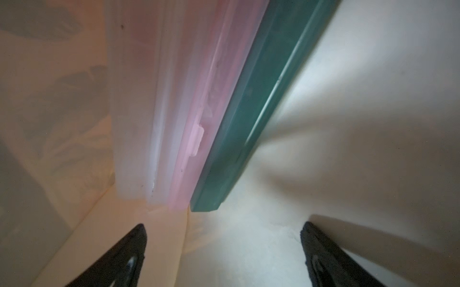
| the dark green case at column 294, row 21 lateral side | right |
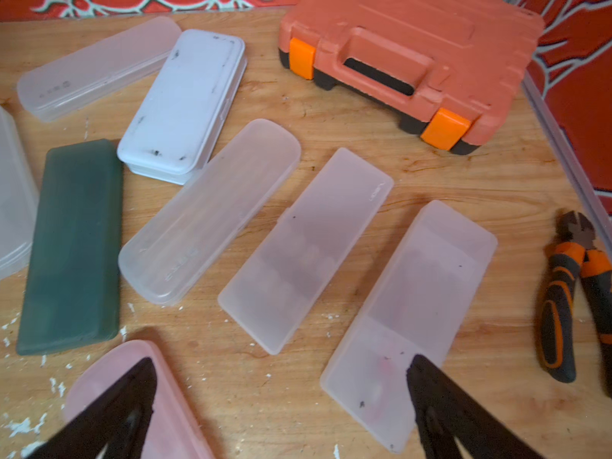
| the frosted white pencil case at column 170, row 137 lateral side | left |
